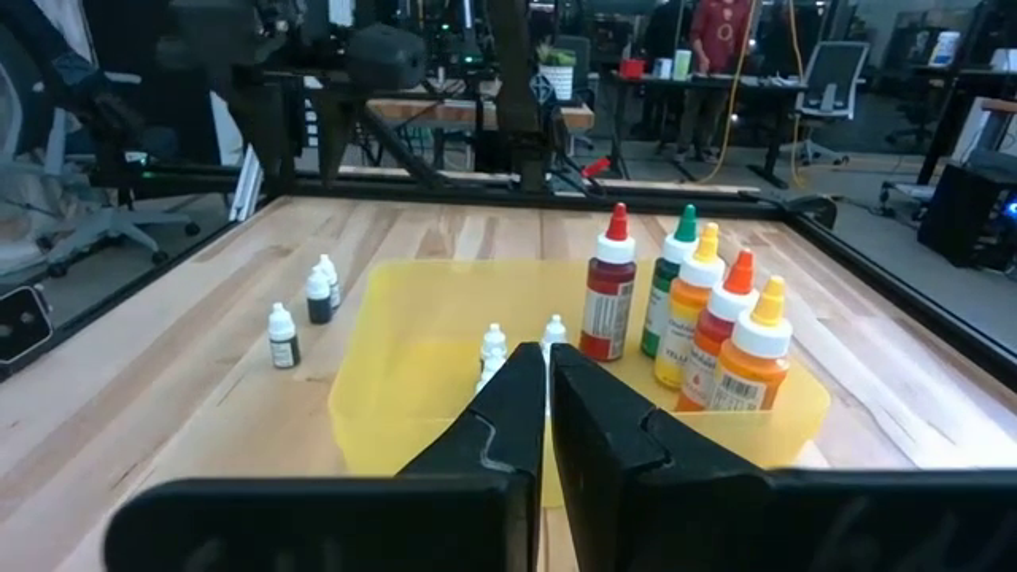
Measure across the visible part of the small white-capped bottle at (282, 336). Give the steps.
Actual span ≈ 4.9 cm
Edges: (279, 302), (286, 368)
Apparent span = √((286 − 279)² + (368 − 302)²) = 66 px
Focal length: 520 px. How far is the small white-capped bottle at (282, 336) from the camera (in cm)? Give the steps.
Depth = focal length × actual span / apparent span = 520 × 4.9 / 66 = 38.6 cm
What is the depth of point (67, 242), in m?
2.465
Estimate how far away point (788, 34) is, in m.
3.992
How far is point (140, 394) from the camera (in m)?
0.342
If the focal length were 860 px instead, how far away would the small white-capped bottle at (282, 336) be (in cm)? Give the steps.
Depth = focal length × actual span / apparent span = 860 × 4.9 / 66 = 63.8 cm
